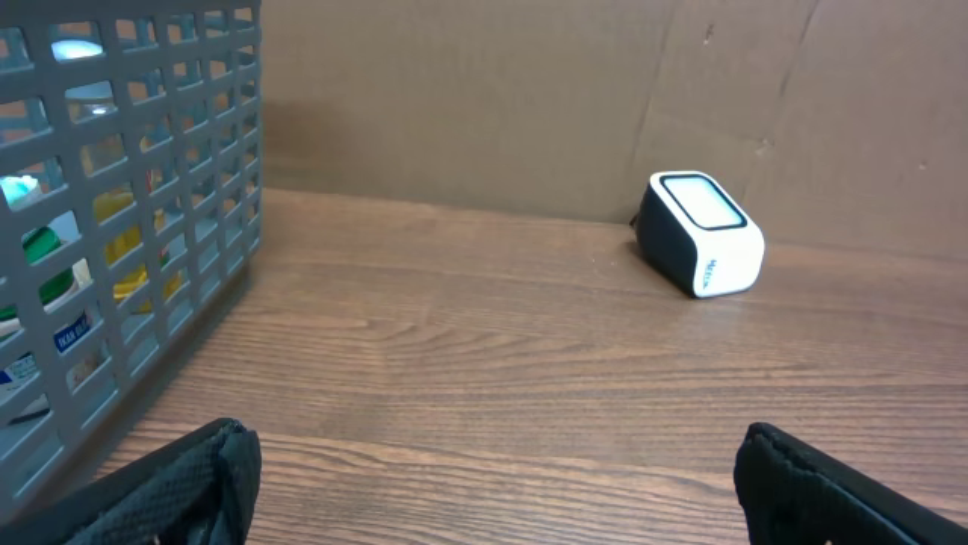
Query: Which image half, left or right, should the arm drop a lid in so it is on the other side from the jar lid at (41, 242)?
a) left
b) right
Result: b) right
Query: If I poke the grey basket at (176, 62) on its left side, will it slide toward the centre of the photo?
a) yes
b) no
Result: a) yes
